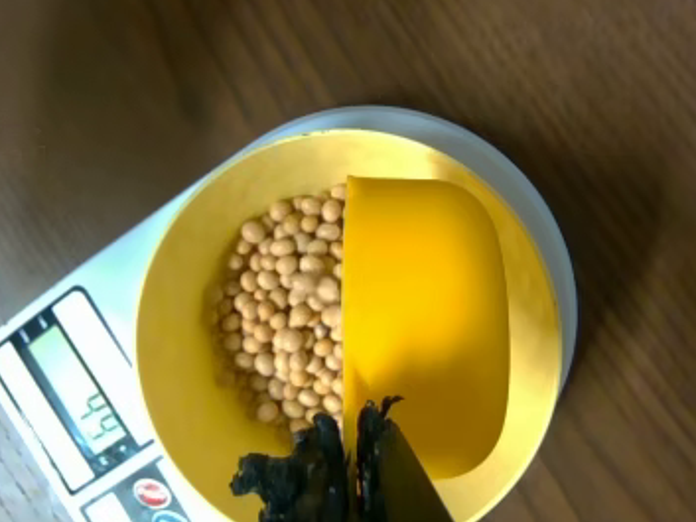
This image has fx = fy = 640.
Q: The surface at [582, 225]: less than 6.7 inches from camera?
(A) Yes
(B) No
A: (B)
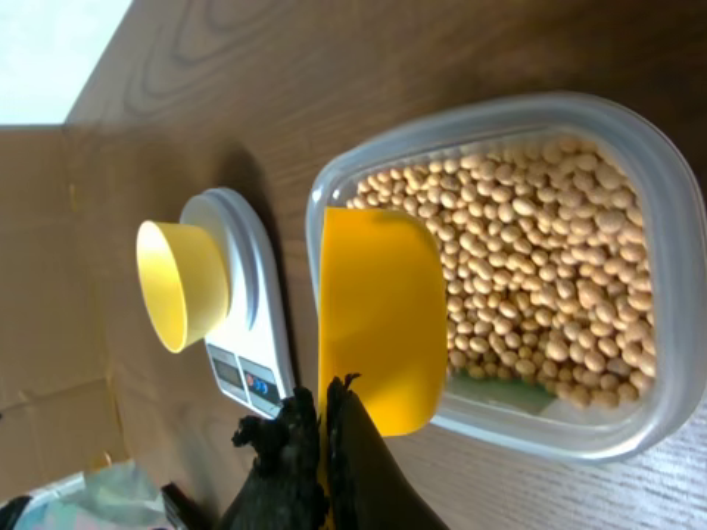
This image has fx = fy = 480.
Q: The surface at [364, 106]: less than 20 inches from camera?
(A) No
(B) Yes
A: (B)
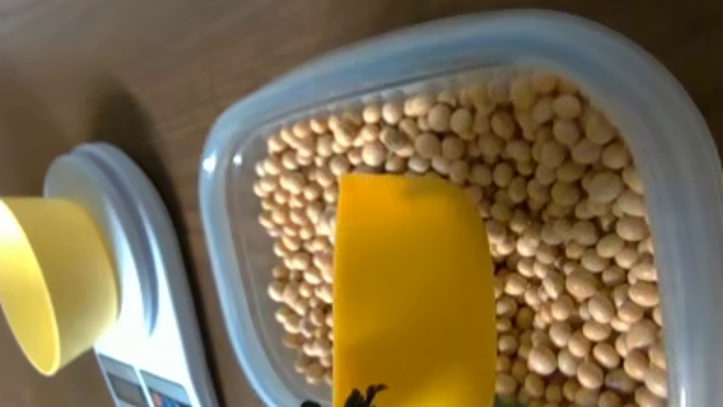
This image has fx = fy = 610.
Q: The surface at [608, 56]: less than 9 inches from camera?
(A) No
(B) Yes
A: (B)
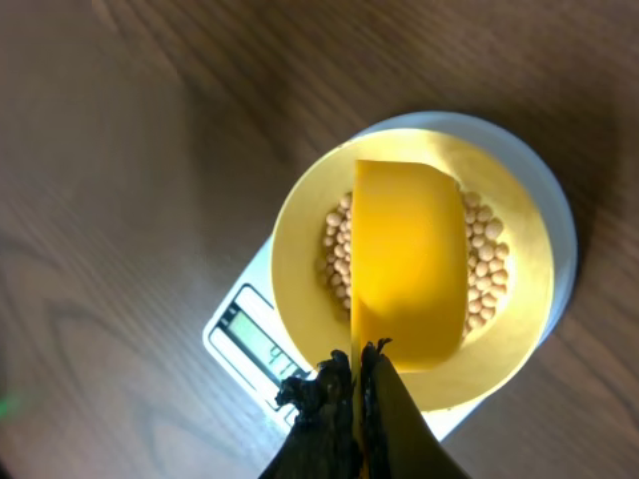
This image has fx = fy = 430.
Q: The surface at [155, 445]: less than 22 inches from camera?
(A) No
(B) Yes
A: (B)
